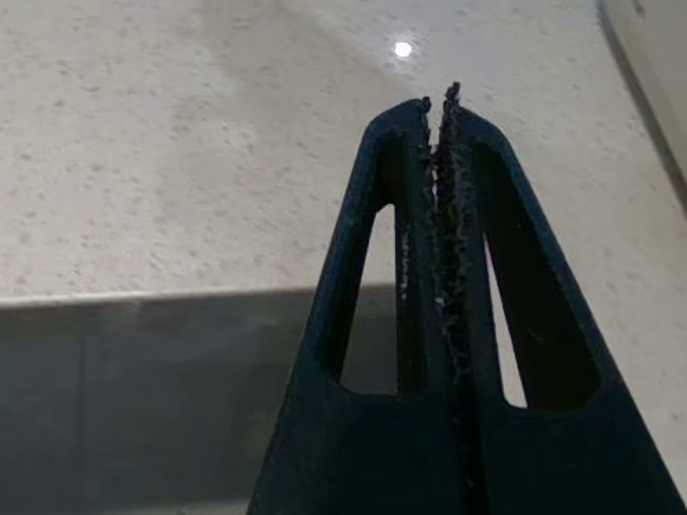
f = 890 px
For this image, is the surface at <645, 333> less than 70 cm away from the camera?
yes
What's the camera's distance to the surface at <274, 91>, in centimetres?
roughly 39.1 cm
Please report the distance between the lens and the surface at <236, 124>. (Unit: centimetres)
roughly 38.3 cm
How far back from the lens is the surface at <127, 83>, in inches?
roughly 15.5 in
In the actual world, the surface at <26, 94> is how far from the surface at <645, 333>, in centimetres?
roughly 28.0 cm
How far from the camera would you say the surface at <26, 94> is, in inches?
roughly 15.4 in
